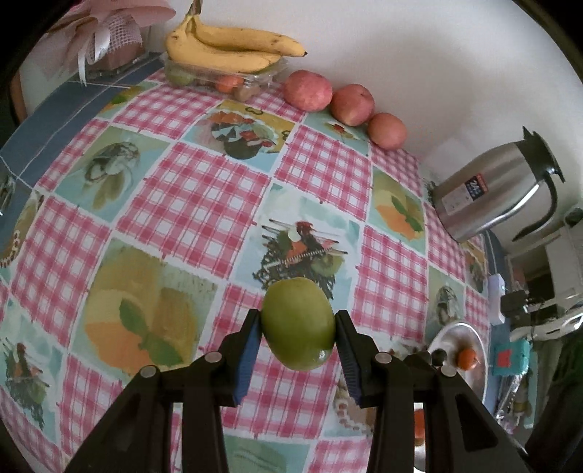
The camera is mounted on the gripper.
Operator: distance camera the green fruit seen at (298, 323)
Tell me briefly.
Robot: Around 0.097 m.
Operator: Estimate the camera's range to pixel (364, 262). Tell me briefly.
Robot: Pixel (364, 262) sits about 0.240 m away.
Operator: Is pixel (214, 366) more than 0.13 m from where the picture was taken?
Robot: No
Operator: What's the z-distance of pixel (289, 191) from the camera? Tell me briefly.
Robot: About 0.235 m.
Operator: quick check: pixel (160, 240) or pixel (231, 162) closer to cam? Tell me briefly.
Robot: Pixel (160, 240) is in front.
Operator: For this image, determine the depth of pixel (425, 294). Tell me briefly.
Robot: Roughly 0.265 m.
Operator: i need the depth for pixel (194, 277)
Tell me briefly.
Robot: Estimated at 0.172 m.
